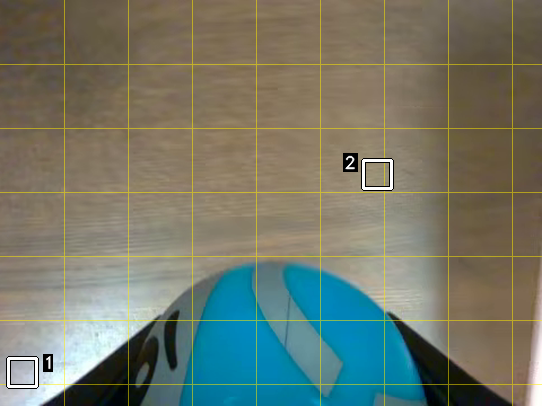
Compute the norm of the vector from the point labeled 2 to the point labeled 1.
Going straight from the point labeled 2 to the point labeled 1 covers 255 millimetres.

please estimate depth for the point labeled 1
The camera's distance to the point labeled 1 comes out to 237 millimetres.

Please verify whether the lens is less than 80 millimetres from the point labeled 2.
No.

